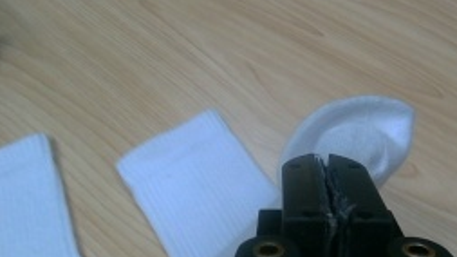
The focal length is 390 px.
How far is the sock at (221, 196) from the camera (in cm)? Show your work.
True size ≈ 6.8 cm
Opposite edges: (156, 230), (262, 175)
Size in pixels = √((262 - 156)² + (230 - 175)²) = 119 px
Distance = focal length · true size / size in pixels = 390 · 6.8 / 119 = 22.3 cm
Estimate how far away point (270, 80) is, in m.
0.275
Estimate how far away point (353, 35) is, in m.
0.296
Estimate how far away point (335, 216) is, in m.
0.086
